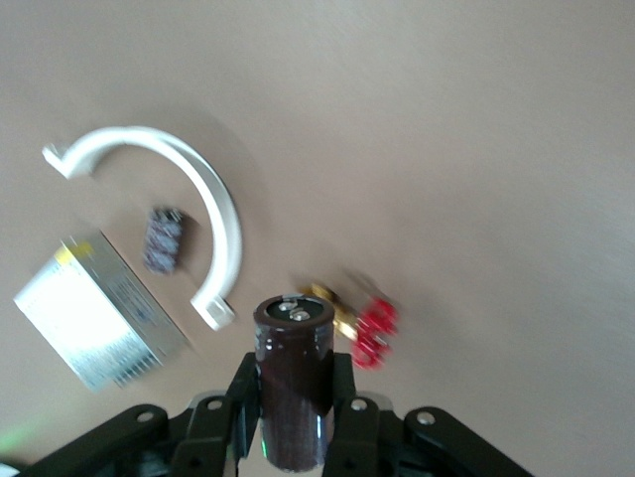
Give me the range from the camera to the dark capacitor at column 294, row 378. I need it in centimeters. 13 cm
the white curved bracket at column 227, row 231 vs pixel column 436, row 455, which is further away The white curved bracket at column 227, row 231
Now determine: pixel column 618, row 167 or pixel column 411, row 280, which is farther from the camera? Pixel column 411, row 280
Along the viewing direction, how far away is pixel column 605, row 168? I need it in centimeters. 23 cm
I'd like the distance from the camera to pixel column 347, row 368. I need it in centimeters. 15 cm
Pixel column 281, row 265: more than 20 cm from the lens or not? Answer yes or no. Yes
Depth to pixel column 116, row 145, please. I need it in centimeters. 32 cm
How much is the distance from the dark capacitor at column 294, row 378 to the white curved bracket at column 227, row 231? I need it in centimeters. 18 cm
